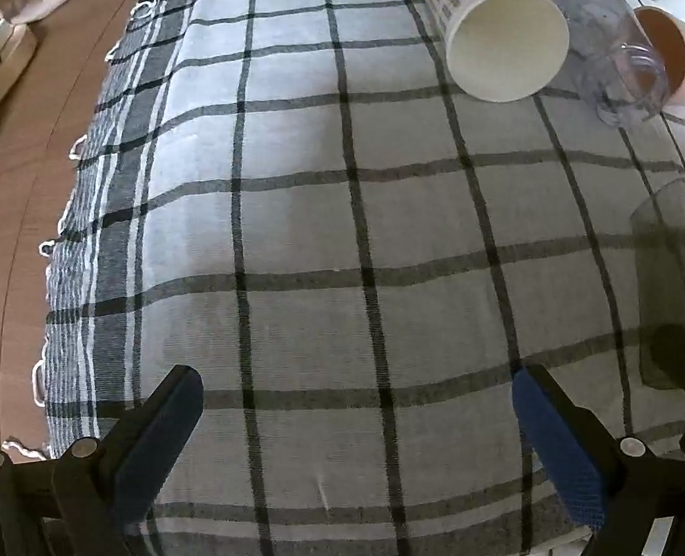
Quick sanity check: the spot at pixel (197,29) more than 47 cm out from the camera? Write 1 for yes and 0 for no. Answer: 0
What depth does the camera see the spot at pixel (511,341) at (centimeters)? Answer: Roughly 15.5 cm from the viewpoint.
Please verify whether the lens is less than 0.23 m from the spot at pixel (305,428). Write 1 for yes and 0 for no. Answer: 1
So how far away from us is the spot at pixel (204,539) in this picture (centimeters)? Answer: Depth: 13.8 cm.
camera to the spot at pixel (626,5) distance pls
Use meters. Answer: Approximately 0.144 m.
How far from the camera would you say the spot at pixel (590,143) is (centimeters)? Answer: Roughly 18.2 cm from the viewpoint.
